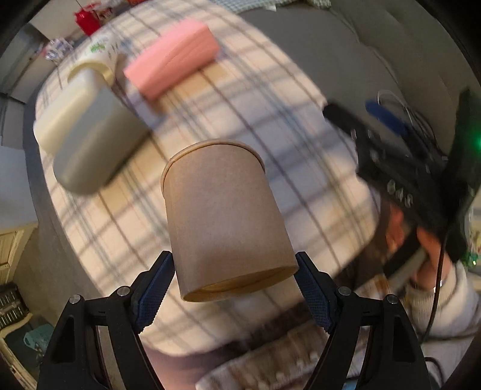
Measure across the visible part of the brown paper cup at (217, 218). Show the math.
Actual size ~ 6.7 cm
Endpoints: (168, 230), (276, 205)
Size in pixels = sqrt((276 - 168)**2 + (230 - 205)**2) = 111 px
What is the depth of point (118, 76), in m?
0.174
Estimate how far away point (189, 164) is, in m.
0.111
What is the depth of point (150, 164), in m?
0.183
